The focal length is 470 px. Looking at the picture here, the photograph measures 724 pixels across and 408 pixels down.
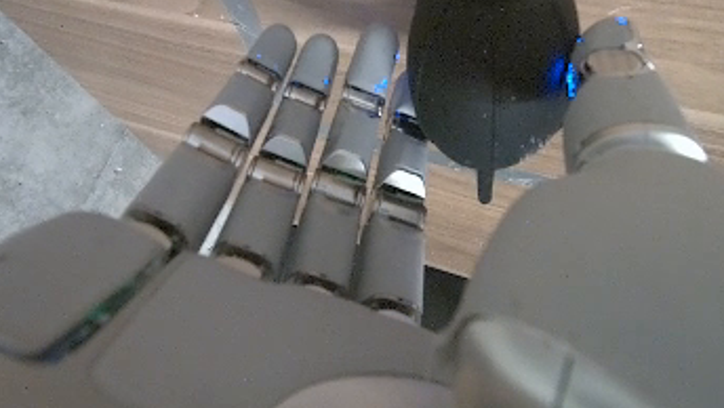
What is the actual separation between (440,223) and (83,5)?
301mm

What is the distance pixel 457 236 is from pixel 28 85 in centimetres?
37.6

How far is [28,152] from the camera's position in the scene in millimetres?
387

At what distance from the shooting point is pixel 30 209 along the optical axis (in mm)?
402

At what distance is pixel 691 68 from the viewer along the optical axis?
0.175 metres

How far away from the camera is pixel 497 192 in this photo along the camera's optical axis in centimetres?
31.6

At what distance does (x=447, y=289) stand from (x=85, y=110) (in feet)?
1.358

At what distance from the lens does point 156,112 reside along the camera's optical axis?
1.325 ft

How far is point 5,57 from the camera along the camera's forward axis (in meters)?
0.348

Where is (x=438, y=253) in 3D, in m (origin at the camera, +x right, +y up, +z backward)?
(0.077, -0.045, -0.475)

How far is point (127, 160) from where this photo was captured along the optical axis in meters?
0.490

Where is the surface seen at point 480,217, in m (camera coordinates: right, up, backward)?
(0.092, -0.009, -0.366)

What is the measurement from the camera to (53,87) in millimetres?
390

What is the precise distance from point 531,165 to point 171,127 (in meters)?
0.316
